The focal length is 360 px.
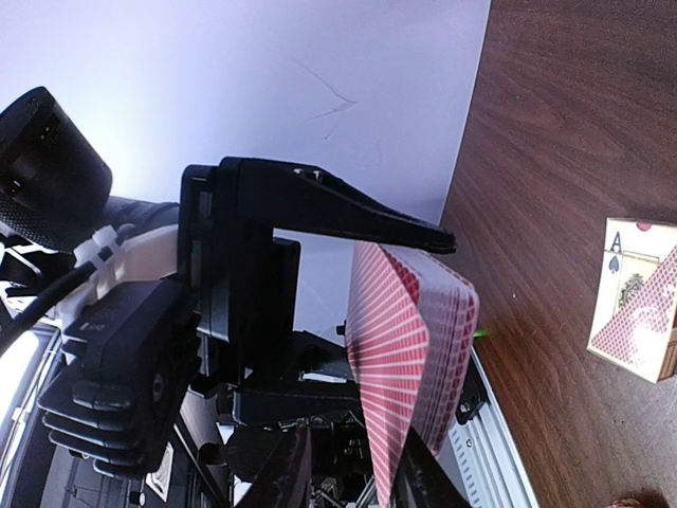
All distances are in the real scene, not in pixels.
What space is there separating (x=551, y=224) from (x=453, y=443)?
0.31 m

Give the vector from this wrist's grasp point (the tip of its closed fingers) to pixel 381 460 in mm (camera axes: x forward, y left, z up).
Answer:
(3, -10, -9)

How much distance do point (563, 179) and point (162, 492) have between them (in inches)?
213.09

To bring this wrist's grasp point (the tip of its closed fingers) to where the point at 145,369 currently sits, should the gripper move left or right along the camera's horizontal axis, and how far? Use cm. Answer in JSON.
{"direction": "left", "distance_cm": 4.3}

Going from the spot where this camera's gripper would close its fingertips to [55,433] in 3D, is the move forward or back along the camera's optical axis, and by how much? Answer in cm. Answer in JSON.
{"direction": "back", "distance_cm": 4.0}

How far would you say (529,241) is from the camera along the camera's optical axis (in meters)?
0.31

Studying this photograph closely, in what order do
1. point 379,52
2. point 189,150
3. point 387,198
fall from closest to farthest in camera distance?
point 379,52 → point 189,150 → point 387,198

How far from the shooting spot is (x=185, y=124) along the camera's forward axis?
0.46 metres

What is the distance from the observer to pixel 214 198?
0.400 ft

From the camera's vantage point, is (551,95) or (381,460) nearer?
(381,460)

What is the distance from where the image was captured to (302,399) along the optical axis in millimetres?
135

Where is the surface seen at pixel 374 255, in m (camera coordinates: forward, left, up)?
(0.129, -0.011, -0.002)

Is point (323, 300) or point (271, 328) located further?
point (323, 300)

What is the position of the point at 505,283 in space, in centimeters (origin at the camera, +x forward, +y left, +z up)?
(34.8, -16.8, -3.3)

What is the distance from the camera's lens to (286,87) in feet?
1.44

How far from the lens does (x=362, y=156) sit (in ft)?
1.67

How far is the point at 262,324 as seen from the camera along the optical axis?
0.546 ft

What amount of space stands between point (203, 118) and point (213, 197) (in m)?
0.40

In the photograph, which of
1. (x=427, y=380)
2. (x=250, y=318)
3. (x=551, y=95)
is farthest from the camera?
(x=551, y=95)

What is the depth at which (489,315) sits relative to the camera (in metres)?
0.38

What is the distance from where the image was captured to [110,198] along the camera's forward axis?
163mm

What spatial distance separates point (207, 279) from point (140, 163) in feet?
1.56

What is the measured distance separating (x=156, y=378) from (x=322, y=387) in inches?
3.25

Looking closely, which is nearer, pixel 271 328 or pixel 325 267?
pixel 271 328

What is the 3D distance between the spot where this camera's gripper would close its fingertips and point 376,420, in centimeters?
2.1

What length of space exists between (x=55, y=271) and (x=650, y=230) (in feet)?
1.11

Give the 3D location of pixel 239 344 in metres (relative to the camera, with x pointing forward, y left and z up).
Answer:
(0.150, 0.046, -0.041)
